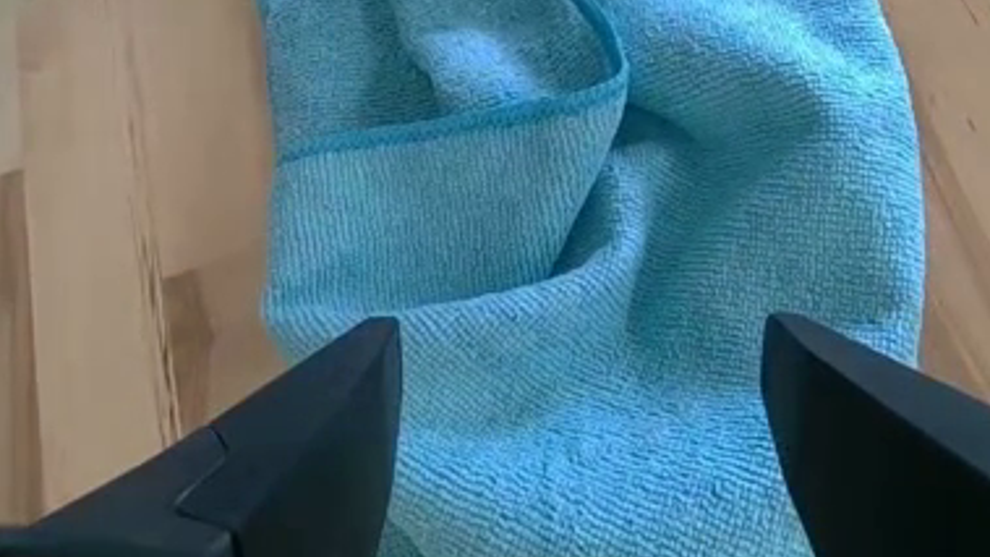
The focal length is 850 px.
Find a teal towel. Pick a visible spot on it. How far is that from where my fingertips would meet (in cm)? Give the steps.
Where the fingertips would meet: at (592, 351), depth ≈ 10.9 cm
Teal towel: at (596, 168), depth ≈ 23.1 cm
Ahead = object depth − fingertip depth = 23.1 − 10.9 = 12.2 cm
Right of the fingertips ≈ 1.3 cm
Down from the fingertips ≈ -2.9 cm
Distance = √(ahead² + right² + down²) = √(12.2² + 1.3² + (-2.9)²) = 12.6 cm
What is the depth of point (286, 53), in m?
0.275
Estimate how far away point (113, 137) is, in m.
0.288
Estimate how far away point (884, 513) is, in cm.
7.7
